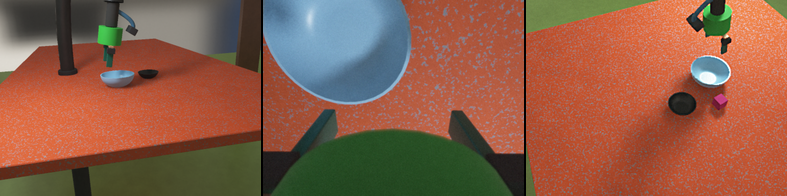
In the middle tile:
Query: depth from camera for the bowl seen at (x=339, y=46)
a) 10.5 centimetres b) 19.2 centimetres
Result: b
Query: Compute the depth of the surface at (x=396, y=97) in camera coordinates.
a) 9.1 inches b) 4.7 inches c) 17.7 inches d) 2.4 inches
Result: a
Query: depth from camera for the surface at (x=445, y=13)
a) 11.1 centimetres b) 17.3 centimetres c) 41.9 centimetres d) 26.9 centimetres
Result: b
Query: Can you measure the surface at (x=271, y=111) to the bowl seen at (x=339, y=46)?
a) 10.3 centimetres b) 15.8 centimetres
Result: b
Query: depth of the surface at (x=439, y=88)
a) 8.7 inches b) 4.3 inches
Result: a
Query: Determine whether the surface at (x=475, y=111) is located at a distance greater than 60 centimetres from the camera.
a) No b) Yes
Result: a
